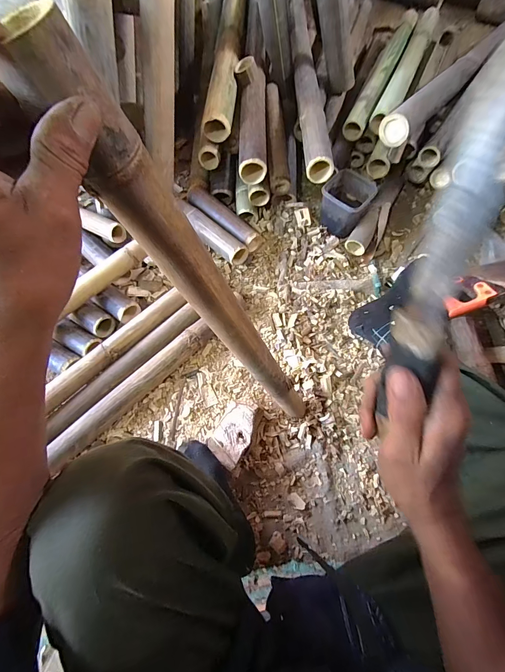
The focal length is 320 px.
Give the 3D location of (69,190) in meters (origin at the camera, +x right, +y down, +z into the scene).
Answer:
(-0.097, -0.077, 0.168)

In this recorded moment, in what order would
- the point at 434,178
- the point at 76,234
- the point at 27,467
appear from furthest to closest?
the point at 434,178
the point at 27,467
the point at 76,234

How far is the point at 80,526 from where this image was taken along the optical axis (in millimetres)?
192

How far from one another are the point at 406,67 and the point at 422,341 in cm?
109.0

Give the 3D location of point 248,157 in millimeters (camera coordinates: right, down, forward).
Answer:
(-9, -430, 761)

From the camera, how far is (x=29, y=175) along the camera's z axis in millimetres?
159

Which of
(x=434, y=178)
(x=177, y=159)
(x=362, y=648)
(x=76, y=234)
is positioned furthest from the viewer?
(x=177, y=159)

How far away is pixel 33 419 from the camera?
19.7 centimetres

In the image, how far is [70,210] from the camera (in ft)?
0.556

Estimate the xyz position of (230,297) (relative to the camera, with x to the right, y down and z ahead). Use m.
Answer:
(-0.024, -0.041, 0.341)

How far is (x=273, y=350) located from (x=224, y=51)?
2.831ft

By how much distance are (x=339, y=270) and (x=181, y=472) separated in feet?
2.228

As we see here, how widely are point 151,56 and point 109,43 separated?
0.089m

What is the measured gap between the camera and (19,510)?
7.77 inches

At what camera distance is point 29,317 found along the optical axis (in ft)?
0.541

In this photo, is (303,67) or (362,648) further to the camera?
(303,67)

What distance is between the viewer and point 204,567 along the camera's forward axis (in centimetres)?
25.1

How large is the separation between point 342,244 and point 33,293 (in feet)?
2.607

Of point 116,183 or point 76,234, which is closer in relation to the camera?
point 76,234

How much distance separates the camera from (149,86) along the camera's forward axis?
73.3cm

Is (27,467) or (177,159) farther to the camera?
(177,159)

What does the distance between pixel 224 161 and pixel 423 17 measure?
2.908ft

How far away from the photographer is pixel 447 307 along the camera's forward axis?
0.727 m
